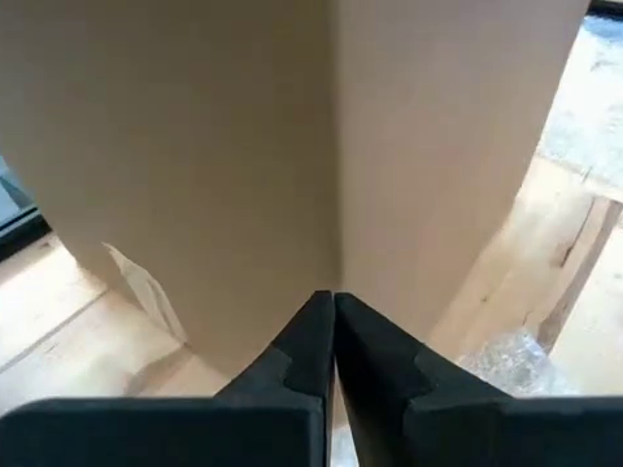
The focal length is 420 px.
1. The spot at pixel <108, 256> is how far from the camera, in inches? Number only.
10.2
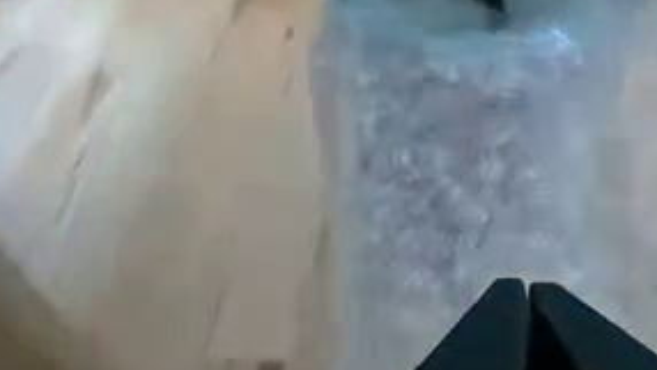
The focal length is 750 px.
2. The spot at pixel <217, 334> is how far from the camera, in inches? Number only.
12.3
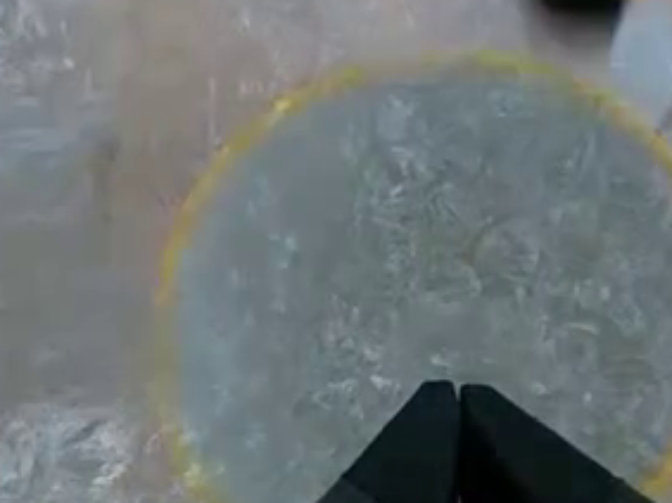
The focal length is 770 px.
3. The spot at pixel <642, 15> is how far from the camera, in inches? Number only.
10.2
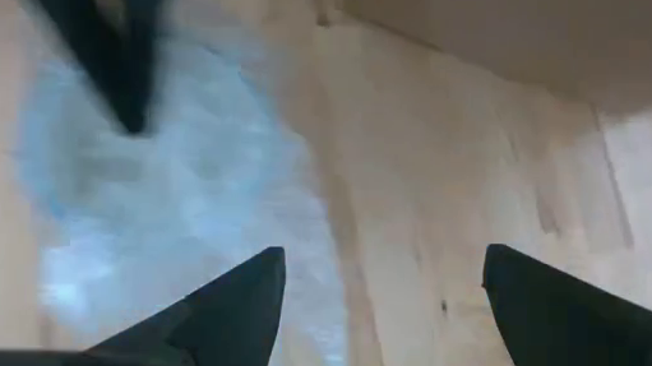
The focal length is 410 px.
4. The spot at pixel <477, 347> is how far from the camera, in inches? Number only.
9.4
